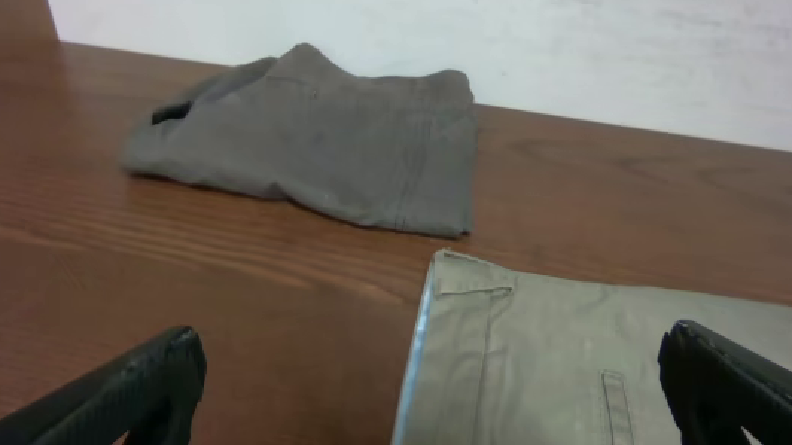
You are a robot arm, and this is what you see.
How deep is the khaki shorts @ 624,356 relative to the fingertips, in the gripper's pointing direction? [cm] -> 15.5 centimeters.
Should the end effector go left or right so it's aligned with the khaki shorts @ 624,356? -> Right.
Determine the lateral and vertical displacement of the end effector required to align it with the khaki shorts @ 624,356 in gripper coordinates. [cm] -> 12.1 centimeters to the right / 16.5 centimeters down.
